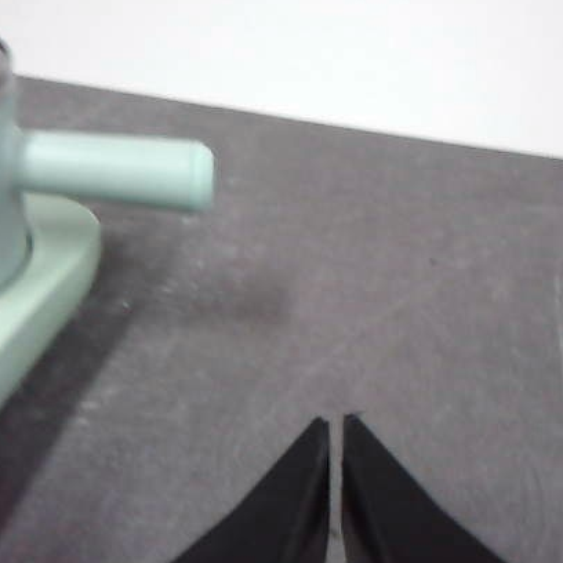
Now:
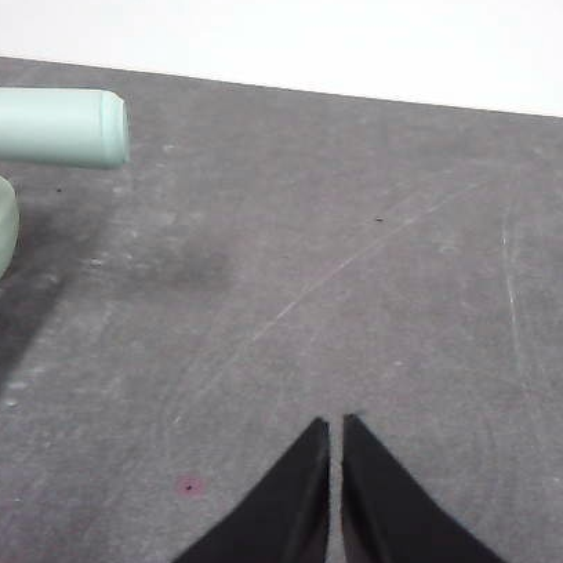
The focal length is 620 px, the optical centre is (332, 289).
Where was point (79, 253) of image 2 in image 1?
[149, 280]
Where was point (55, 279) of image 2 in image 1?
[128, 305]
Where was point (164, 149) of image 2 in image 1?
[229, 182]
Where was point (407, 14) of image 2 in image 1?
[468, 60]
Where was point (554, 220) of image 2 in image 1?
out of view
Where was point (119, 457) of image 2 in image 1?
[181, 481]
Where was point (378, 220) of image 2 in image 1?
[432, 262]
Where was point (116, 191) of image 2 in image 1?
[184, 221]
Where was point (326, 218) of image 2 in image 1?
[381, 258]
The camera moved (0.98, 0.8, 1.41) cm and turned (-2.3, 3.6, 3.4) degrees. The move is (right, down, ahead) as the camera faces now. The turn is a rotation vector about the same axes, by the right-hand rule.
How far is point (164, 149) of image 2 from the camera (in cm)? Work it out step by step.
Same point in image 1: (229, 182)
Lens distortion: small
Corrected for the turn = (229, 182) rotated by (2.3, -3.6, -3.4) degrees = (180, 162)
Shift in x = 180 - 164 = 16 px
Pixels from centre = 180 - 332 = -152 px
Depth = (focal length × move right - pixels from centre × move ahead) / shift = (620 × 0.98 - (-152) × 1.41) / 16 = (607.6 - (-214.32)) / 16 = 821.92 / 16 = 51.4 cm
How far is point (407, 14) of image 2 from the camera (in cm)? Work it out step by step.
Same point in image 1: (468, 60)
Lens distortion: small
Corrected for the turn = (468, 60) rotated by (2.3, -3.6, -3.4) degrees = (415, 27)
Shift in y = 27 - 14 = 13 px
Pixels from centre = 27 - 289 = -262 px
Depth = (focal length × move down - pixels from centre × move ahead) / shift = (620 × 0.8 - (-262) × 1.41) / 13 = (496 - (-369.42)) / 13 = 865.42 / 13 = 66.6 cm
